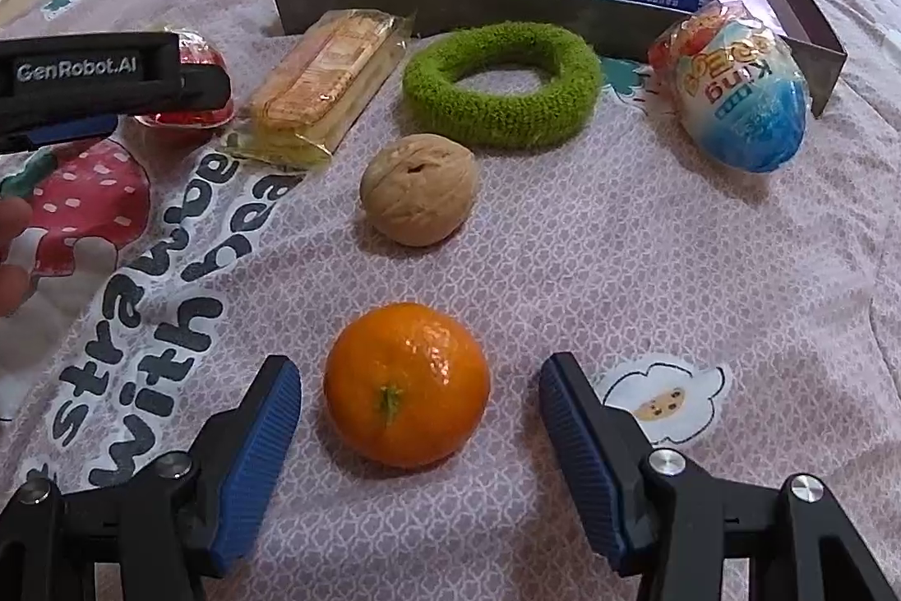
Prompt: Compared with the blue egg toy, which side edge of the frame is the walnut farther from, left or right?
Response: Right

Prompt: If the blue egg toy and the walnut were both pushed rightward across the camera's view, which of the blue egg toy or the walnut would be in the lead?
Response: The blue egg toy

